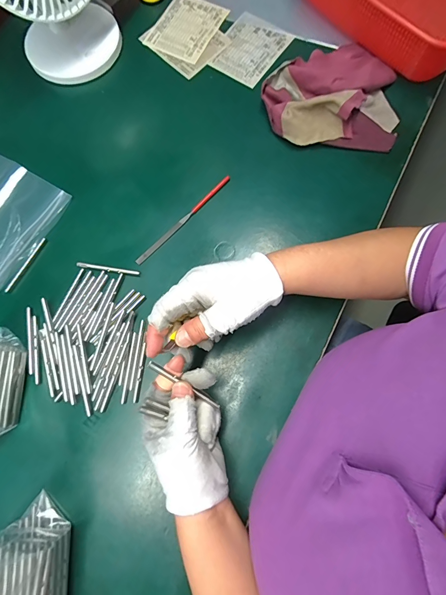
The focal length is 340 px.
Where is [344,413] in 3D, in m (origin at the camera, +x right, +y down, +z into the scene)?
(0.101, 0.096, 0.278)

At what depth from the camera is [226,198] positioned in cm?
42.6

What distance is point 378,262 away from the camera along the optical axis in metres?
0.34

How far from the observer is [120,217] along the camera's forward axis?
424 millimetres

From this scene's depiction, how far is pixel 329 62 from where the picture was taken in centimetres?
45.7

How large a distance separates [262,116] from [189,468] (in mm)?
432

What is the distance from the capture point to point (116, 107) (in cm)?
46.9

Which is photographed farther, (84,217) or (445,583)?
(84,217)

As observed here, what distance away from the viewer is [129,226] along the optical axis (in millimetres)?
420

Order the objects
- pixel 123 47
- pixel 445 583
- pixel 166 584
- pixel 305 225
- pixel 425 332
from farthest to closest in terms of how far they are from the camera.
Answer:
pixel 123 47 > pixel 305 225 > pixel 166 584 > pixel 425 332 > pixel 445 583

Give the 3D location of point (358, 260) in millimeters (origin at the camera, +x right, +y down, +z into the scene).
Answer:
(135, -36, 333)

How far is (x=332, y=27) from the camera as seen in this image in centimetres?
48.5

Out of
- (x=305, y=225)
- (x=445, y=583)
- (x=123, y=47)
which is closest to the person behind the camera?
(x=445, y=583)

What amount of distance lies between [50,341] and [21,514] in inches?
7.02

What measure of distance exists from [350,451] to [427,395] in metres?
0.07

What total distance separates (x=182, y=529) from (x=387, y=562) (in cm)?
16.9

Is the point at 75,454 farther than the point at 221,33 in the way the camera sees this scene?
No

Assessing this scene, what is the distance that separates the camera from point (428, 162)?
5.162 ft

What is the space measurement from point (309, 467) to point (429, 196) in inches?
73.34

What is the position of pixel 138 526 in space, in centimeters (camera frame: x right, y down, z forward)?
(-8.7, 23.5, 34.5)

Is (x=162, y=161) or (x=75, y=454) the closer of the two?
(x=75, y=454)

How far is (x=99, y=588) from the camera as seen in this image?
33.2cm

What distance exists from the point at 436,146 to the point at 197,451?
174.6cm
